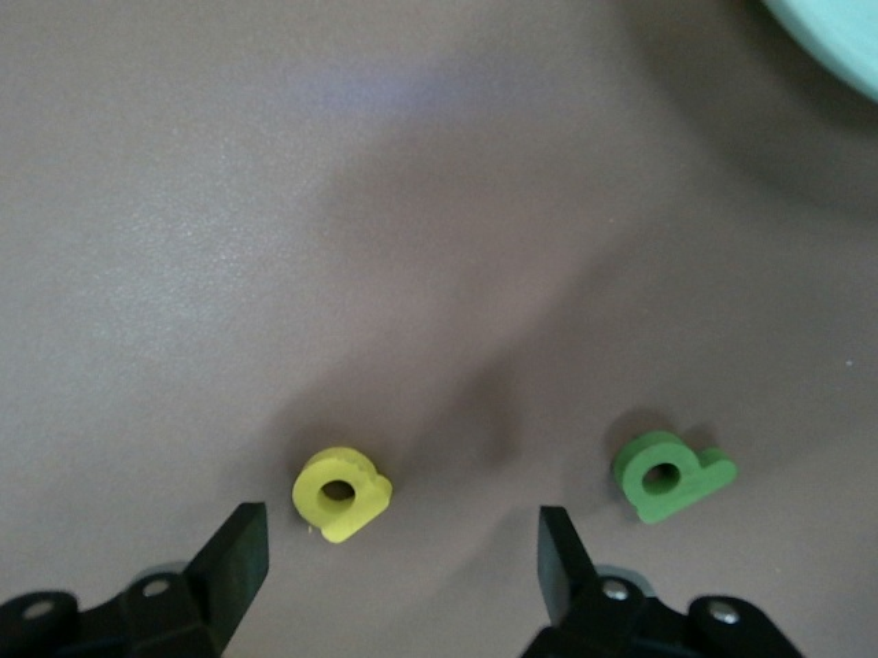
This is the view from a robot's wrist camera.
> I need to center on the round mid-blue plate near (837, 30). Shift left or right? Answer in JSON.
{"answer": "right"}
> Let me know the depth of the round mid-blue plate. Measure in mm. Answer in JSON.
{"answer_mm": 111}
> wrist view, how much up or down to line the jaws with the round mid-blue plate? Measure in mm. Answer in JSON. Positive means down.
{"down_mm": -128}
